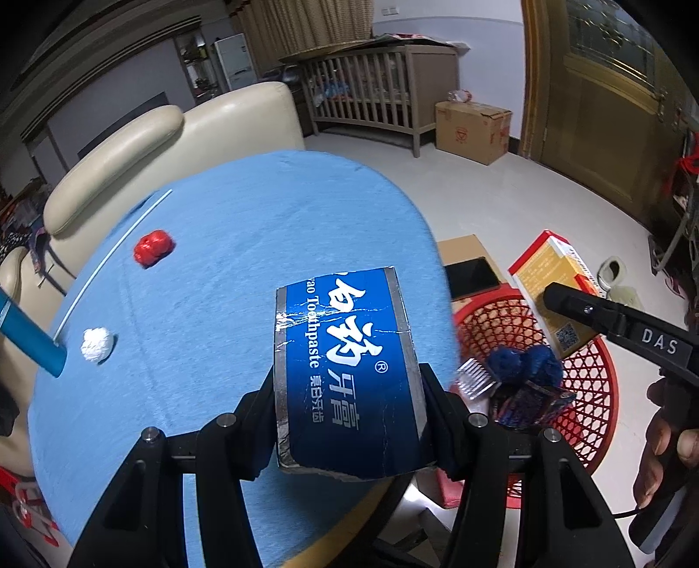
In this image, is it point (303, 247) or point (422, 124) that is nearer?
point (303, 247)

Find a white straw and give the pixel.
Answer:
[109, 254]

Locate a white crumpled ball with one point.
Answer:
(98, 345)

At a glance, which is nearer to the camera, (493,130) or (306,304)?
(306,304)

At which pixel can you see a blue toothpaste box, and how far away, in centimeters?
(345, 372), 9.2 centimeters

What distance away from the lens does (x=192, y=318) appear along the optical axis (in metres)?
0.264

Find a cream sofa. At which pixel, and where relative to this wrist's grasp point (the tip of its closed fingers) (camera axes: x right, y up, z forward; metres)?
(153,144), offset (-0.520, 0.448, 0.351)

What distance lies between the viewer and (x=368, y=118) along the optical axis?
1725 mm

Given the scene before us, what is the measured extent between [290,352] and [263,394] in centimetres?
1.9

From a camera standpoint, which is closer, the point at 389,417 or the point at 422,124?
the point at 389,417

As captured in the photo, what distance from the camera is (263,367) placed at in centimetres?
21.5

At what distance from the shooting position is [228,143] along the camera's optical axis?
63.6cm

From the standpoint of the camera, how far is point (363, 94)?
1565mm

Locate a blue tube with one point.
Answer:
[31, 332]

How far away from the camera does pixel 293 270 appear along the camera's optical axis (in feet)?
0.917

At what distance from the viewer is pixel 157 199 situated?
21.45 inches

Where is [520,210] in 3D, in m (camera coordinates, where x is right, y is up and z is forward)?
(0.934, 0.489, 1.190)

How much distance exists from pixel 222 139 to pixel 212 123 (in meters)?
0.062

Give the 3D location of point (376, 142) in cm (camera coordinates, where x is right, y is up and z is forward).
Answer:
(22.6, 130.1, 193.4)

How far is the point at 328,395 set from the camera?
8.7cm

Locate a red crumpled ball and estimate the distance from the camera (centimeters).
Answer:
(152, 249), 33.3 centimeters

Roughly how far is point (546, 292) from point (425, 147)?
205.0cm

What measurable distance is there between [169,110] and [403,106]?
1.499 meters
